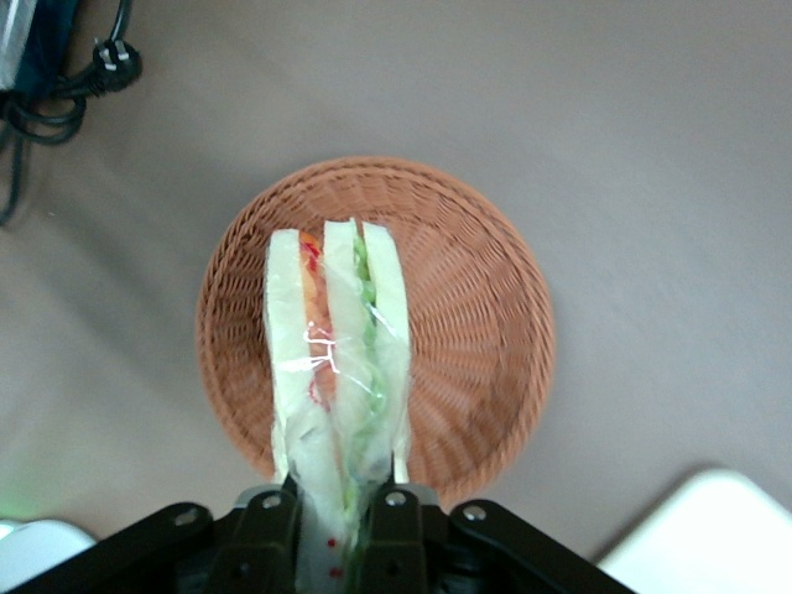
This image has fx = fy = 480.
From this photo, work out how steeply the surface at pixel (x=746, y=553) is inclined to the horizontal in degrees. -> approximately 1 degree
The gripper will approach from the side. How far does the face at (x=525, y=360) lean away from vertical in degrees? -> approximately 31 degrees
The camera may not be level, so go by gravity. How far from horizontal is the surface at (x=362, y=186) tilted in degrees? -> approximately 54 degrees
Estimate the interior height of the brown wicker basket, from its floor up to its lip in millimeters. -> approximately 40 mm
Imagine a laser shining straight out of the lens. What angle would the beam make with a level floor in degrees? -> approximately 79 degrees
